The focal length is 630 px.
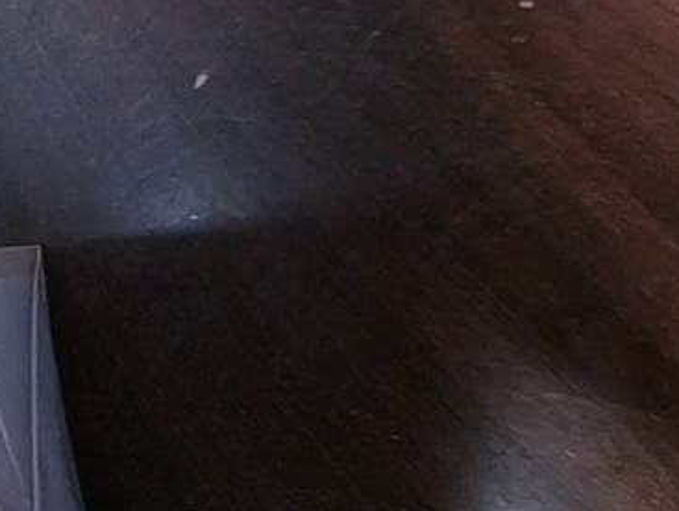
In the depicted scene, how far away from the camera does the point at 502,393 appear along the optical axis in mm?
126

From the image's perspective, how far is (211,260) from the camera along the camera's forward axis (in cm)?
16.4

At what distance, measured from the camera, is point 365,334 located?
14.2 cm

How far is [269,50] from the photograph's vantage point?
0.491 feet

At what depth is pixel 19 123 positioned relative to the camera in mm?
212

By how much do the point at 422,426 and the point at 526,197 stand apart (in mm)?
56

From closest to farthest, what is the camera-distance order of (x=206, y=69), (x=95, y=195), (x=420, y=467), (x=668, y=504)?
(x=668, y=504), (x=420, y=467), (x=206, y=69), (x=95, y=195)

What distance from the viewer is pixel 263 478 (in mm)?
162

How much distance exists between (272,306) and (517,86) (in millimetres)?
78

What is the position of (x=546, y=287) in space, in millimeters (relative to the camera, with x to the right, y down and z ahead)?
(41, 6, 120)

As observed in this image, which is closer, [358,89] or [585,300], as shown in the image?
[585,300]

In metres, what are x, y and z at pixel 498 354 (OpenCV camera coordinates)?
(0.033, 0.020, 0.126)

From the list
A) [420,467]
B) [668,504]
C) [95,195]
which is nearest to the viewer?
[668,504]

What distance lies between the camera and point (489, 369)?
0.417 feet

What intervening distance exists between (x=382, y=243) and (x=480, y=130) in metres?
0.033

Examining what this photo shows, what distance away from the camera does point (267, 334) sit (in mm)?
157

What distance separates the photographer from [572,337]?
0.386ft

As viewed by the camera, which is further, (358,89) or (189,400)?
(189,400)

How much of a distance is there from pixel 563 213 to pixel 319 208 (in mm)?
56

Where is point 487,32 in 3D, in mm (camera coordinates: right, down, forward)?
(30, -46, 121)

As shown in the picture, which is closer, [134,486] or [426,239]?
[426,239]

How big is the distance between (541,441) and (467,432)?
0.055 feet
